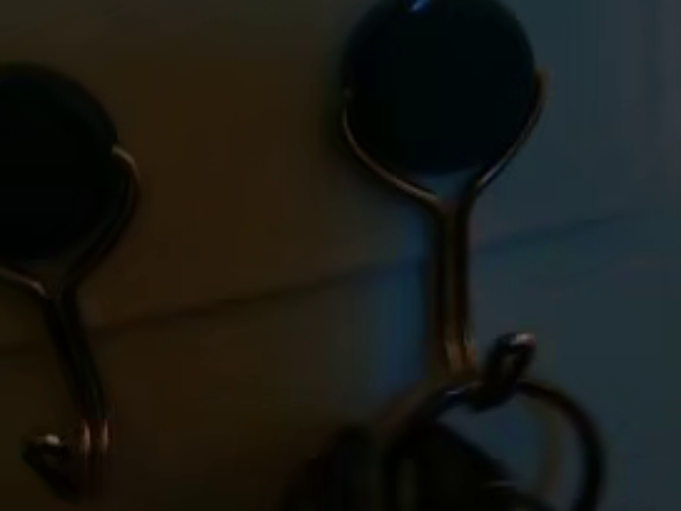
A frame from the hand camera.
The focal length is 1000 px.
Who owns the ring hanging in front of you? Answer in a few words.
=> Can't tell from the photo.
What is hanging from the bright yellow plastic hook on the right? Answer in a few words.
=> The hook is metal, not yellow plastic; a ring hangs from it.
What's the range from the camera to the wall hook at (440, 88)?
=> 107 millimeters.
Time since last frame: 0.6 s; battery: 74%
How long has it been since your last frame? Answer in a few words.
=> 0.6 s
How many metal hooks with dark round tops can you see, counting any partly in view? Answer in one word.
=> Two
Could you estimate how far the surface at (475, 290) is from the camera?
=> 117 millimeters.
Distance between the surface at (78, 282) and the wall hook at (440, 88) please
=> 42 millimeters.
